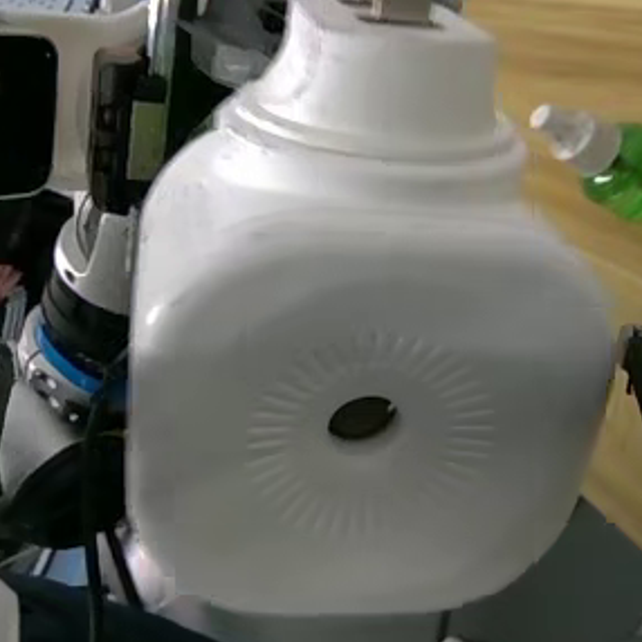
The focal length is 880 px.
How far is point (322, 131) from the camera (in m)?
0.090
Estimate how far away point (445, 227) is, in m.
0.088
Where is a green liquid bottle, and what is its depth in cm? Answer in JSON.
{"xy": [634, 169], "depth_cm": 42.5}
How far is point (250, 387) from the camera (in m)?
0.092
